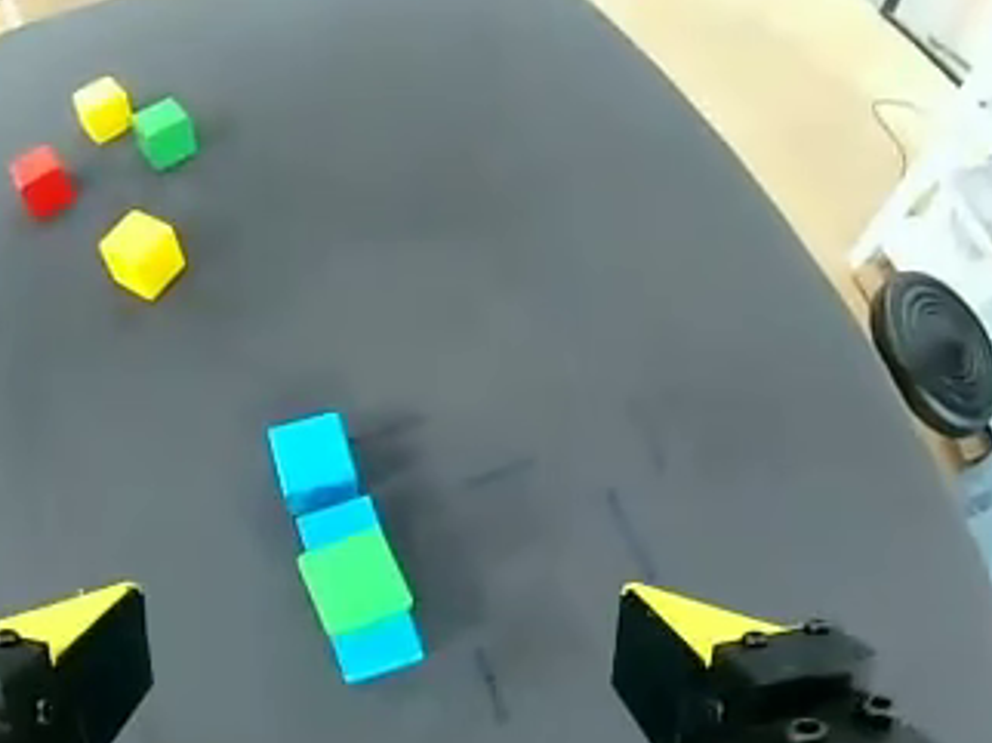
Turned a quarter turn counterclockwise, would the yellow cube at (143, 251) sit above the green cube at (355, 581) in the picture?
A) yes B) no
B)
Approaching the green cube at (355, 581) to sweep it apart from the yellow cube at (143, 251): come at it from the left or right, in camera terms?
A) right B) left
B)
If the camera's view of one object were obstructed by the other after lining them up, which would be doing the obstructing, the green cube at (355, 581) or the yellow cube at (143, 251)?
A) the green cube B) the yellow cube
A)
